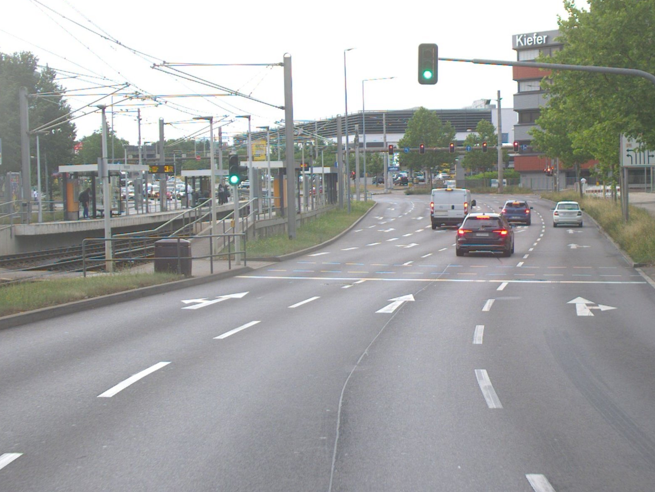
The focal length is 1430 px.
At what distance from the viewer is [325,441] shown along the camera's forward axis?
9.99 metres

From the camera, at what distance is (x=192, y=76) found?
56441 millimetres

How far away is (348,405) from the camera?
11.9 m

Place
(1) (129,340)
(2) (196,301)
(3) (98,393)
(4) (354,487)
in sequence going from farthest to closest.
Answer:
(2) (196,301)
(1) (129,340)
(3) (98,393)
(4) (354,487)

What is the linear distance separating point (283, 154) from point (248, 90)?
5976 mm

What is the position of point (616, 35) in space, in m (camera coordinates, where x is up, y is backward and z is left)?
(7.03, -48.27, -9.74)

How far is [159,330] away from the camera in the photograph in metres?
19.5

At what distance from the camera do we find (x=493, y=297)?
27622 millimetres

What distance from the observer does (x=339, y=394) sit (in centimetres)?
1256

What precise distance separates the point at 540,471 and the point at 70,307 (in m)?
13.7

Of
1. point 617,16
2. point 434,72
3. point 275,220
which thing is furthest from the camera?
point 275,220

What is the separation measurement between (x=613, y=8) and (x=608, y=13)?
198 cm

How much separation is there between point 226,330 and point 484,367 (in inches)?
209

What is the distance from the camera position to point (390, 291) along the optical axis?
95.5 feet

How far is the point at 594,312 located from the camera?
2369 cm

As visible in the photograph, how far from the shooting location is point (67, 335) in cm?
1872

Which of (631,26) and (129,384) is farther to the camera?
(631,26)

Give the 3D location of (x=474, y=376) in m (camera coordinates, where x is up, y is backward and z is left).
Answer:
(-1.28, -14.16, -1.45)

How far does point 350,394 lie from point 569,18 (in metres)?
37.3

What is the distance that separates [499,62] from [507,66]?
0.23 meters

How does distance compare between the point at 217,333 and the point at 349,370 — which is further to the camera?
the point at 217,333

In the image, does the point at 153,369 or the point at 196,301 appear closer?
the point at 153,369

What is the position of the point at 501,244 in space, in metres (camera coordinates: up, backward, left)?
(0.06, -45.65, -5.54)
